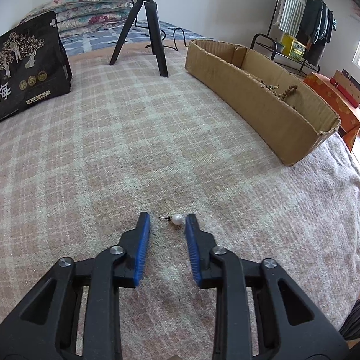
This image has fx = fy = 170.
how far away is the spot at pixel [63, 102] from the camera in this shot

0.191 metres

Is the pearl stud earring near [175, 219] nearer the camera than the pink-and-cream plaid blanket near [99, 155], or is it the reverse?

the pearl stud earring

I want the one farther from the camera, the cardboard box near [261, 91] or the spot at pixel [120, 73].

the spot at pixel [120, 73]

